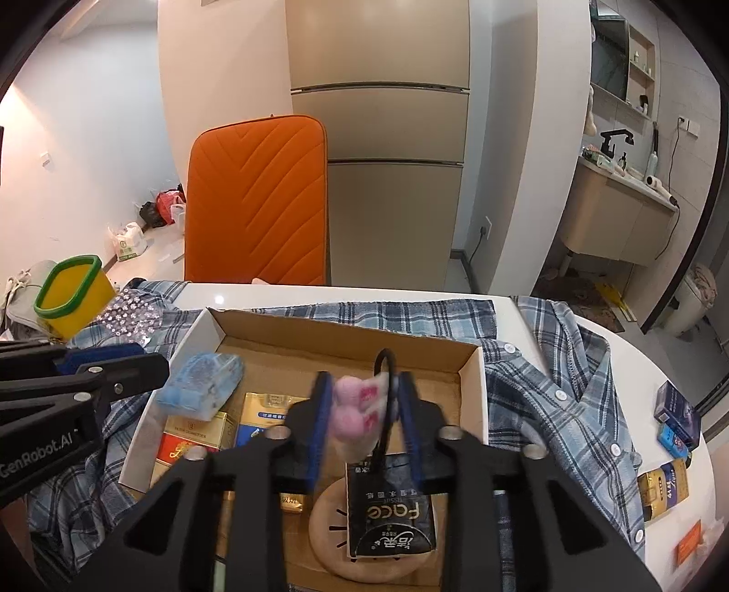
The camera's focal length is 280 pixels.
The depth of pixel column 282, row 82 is 0.93 metres.
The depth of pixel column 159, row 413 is 0.17 metres.
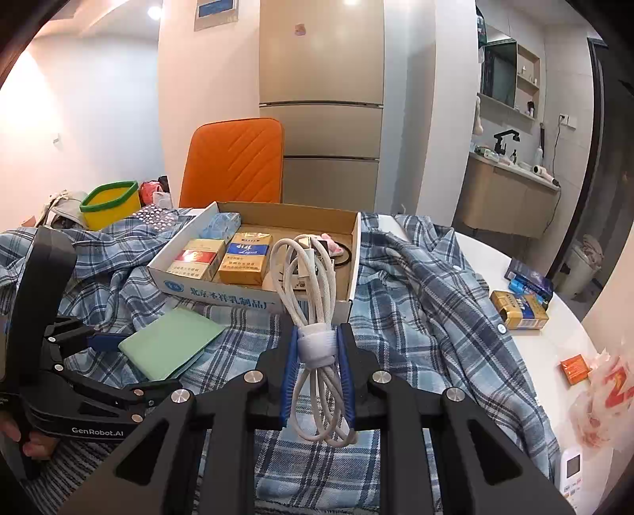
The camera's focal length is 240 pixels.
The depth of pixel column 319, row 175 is 1.01 metres.
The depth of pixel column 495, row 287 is 0.29 metres.
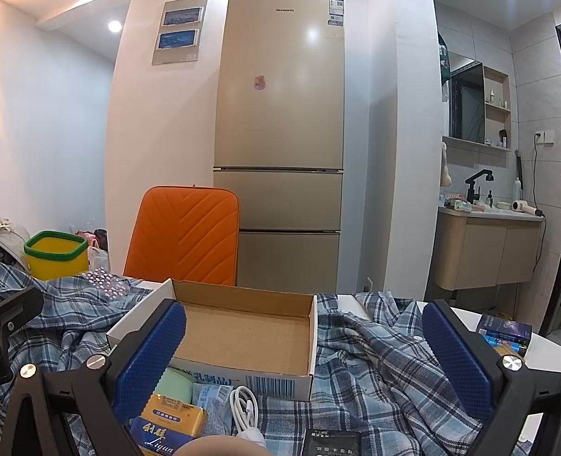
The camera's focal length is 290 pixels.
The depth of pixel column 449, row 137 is 1.43 metres.
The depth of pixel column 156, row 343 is 0.08 metres.
